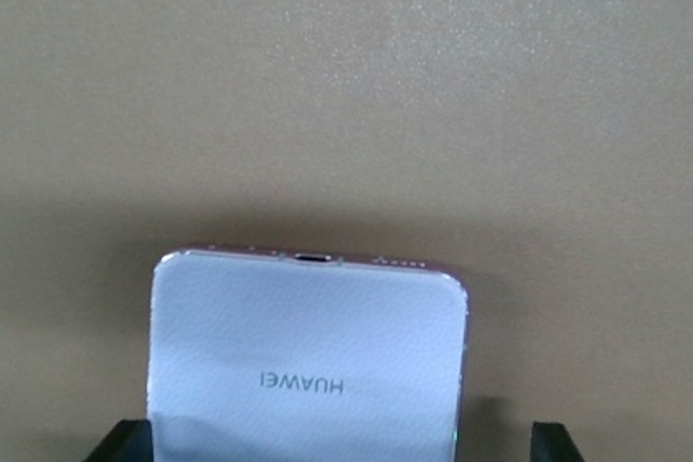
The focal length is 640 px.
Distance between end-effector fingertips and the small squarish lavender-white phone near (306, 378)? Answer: 26 millimeters away.
